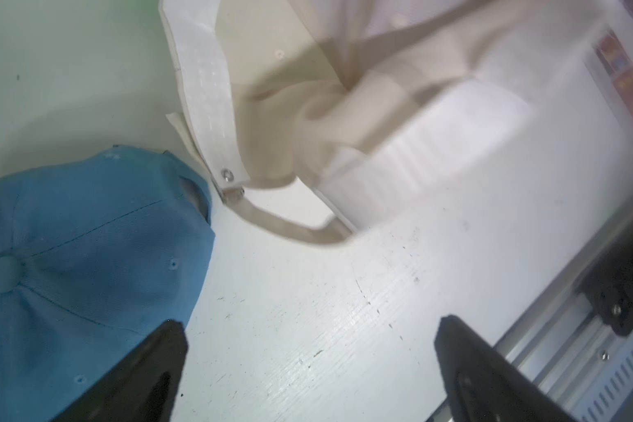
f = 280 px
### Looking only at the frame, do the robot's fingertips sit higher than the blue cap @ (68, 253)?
no

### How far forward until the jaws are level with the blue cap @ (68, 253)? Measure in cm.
5.5 centimetres

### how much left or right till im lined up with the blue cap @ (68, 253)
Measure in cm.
left 13.5 centimetres

